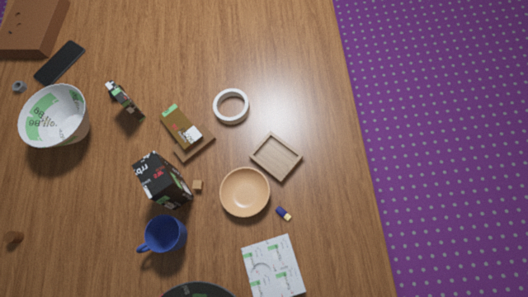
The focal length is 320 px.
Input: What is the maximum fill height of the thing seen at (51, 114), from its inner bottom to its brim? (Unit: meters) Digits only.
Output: 0.09
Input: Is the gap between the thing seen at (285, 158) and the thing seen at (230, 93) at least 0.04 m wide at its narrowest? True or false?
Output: true
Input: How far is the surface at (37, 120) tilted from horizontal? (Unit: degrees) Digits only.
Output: 63
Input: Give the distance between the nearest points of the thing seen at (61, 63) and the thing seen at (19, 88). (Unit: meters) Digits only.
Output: 0.03
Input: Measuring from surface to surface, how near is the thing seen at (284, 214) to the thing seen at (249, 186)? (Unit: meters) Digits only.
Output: 0.03
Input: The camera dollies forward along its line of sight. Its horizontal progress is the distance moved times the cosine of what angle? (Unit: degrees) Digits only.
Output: 68
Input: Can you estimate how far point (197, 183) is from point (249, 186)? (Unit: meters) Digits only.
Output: 0.12
